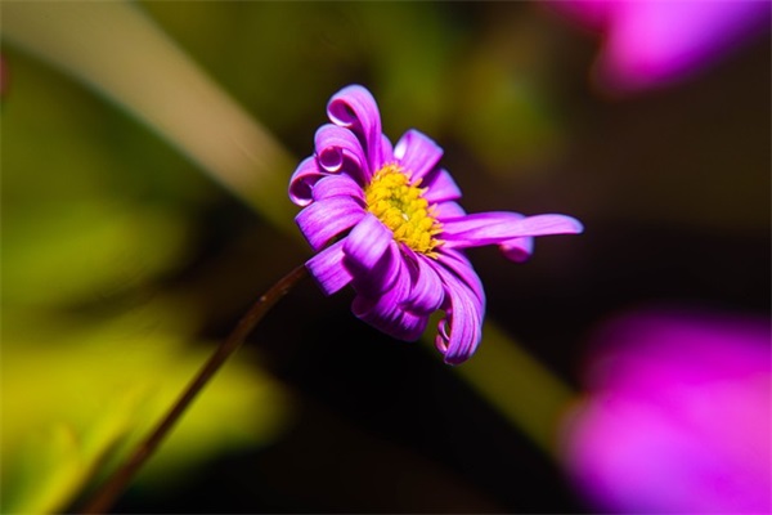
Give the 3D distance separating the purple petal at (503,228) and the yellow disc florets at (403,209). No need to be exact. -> 1 centimeter
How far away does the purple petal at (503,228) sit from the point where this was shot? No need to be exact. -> 10 centimeters
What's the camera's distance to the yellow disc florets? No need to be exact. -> 10 centimeters
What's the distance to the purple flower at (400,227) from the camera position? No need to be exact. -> 10 centimeters
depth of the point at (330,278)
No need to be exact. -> 8 centimeters
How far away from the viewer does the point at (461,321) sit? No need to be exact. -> 9 centimeters
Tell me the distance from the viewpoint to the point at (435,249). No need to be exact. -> 10 centimeters
